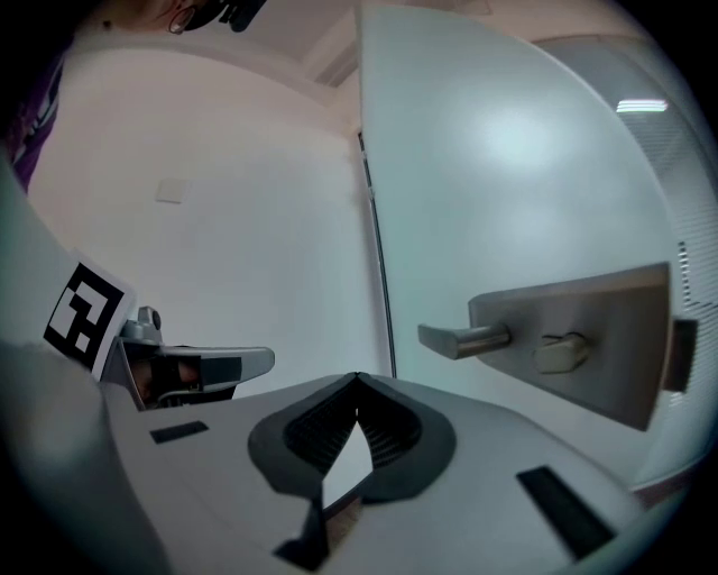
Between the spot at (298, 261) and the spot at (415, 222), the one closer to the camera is the spot at (298, 261).
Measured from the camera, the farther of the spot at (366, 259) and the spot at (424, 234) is the spot at (366, 259).
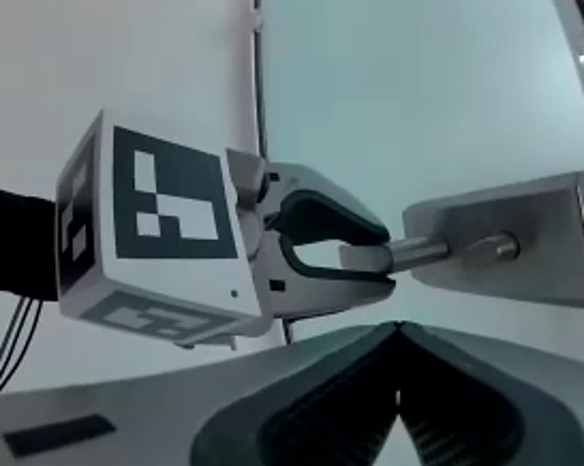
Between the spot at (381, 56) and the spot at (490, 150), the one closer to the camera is the spot at (490, 150).
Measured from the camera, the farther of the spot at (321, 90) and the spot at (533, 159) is the spot at (321, 90).
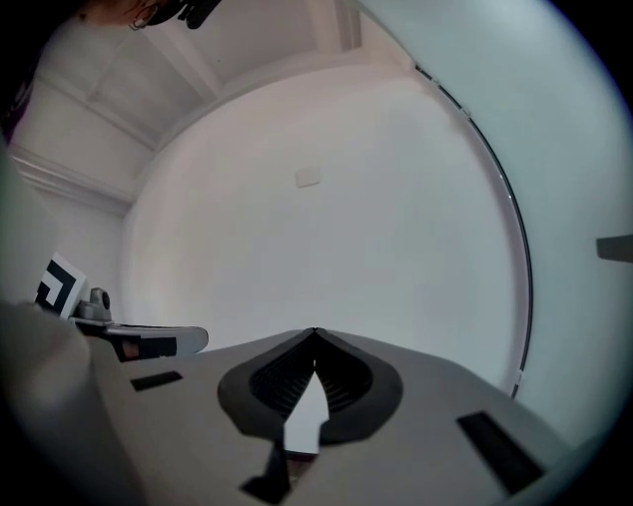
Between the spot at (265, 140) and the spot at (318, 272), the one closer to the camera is the spot at (318, 272).
